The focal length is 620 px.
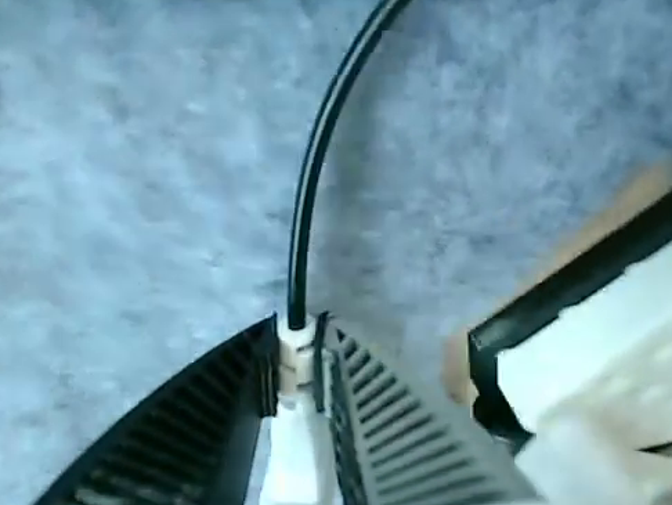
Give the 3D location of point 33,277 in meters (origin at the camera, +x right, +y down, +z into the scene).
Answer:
(-0.054, 0.004, 0.111)

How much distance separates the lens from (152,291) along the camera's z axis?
116 millimetres

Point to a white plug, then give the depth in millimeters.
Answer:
[292, 466], 127 millimeters

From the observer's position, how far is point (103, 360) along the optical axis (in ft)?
0.401

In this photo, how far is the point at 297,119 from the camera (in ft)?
0.339

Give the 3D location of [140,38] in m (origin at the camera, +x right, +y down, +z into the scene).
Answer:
(-0.029, -0.032, 0.093)

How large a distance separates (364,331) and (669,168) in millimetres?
65

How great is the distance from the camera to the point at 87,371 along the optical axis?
0.123m

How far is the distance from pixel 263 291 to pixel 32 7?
0.060 m

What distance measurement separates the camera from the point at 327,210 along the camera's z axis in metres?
0.113

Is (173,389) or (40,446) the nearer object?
(173,389)

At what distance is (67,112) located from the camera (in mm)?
97

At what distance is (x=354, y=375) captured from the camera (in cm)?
10.8

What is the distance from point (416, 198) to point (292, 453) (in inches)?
2.25

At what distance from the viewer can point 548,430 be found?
0.410 feet

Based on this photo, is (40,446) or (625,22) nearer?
(625,22)

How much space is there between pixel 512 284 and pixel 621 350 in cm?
2.3
